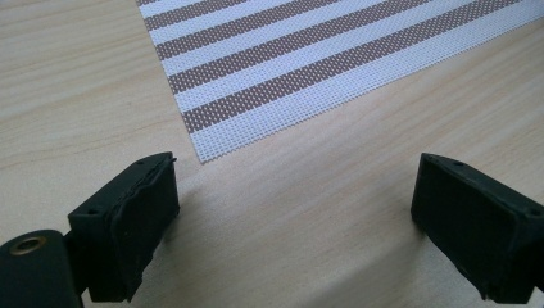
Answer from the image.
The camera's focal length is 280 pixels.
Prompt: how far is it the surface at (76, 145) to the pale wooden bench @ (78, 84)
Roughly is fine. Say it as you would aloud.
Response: Three centimetres

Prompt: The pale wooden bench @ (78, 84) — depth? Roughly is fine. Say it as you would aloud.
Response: Thirteen centimetres

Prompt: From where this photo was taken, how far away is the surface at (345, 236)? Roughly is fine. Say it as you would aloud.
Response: Ten centimetres

